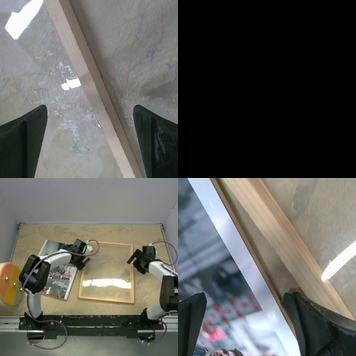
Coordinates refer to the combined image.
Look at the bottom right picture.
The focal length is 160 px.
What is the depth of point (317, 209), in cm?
12.1
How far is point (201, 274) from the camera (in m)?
0.161
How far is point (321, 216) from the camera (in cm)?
12.2
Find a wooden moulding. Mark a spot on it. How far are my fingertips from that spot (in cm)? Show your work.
Where the fingertips would meet: pixel (248, 295), depth ~ 14.8 cm
Wooden moulding: pixel (282, 241), depth ~ 13.1 cm
Ahead = object depth - fingertip depth = 13.1 - 14.8 = -1.7 cm
Right of the fingertips ~ 2.9 cm
Down from the fingertips ~ -4.7 cm
Distance = sqrt(ahead**2 + right**2 + down**2) = sqrt((-1.7)**2 + 2.9**2 + (-4.7)**2) = 5.8 cm
